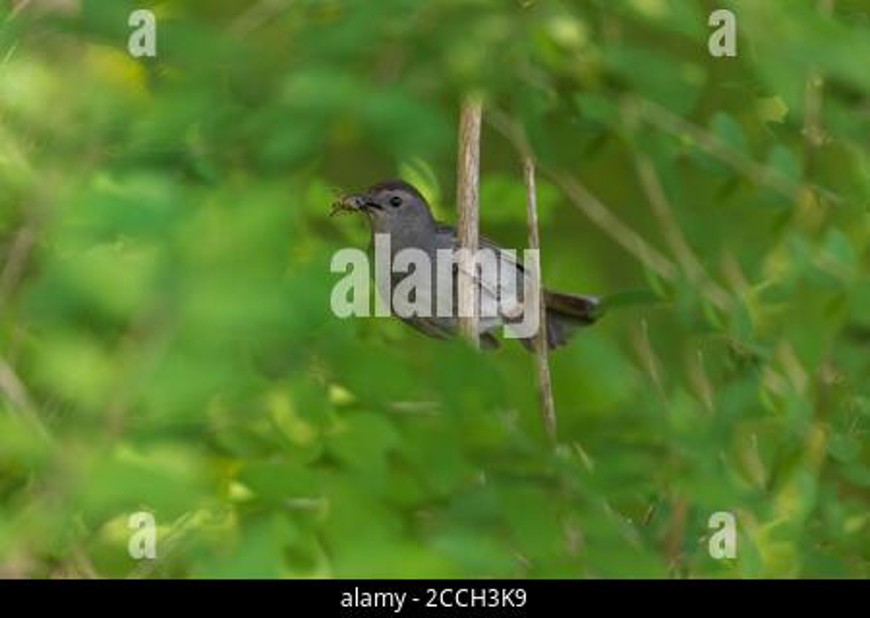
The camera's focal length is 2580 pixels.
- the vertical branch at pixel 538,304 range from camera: 1.6 metres
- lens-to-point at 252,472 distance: 1.5 metres
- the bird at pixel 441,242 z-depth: 1.9 metres
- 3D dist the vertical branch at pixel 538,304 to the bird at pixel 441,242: 0.3 metres
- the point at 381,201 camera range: 1.9 metres
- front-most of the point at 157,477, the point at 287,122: the point at 157,477
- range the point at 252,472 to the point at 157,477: 0.2 metres
